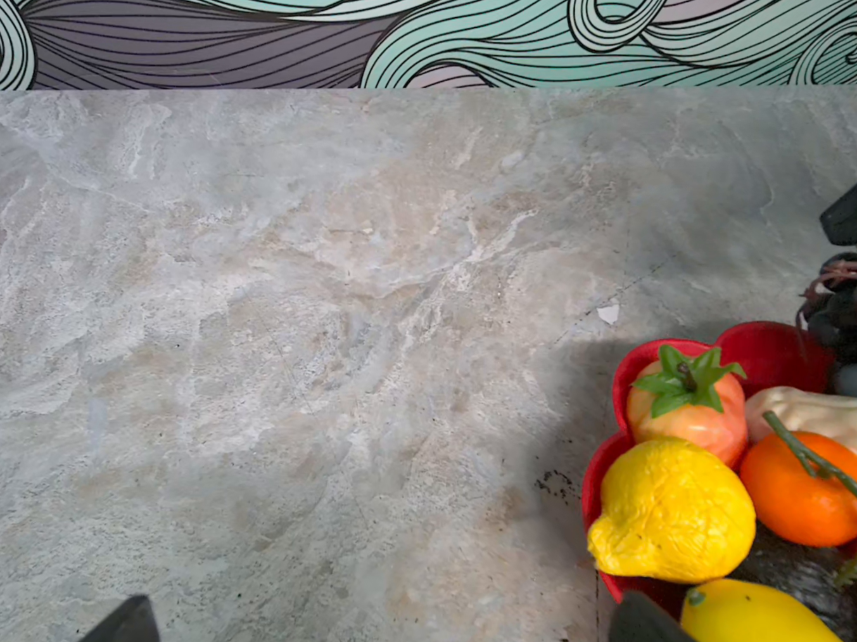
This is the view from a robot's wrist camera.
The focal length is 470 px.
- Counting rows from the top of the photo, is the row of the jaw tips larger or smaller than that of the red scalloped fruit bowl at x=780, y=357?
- The row number is larger for the jaw tips.
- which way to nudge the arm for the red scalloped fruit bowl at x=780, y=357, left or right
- Pretty sure it's right.
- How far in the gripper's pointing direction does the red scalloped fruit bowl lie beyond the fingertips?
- Looks like 180 mm.
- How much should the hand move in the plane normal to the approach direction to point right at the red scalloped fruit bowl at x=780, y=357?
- You'd move 232 mm right and 47 mm down.
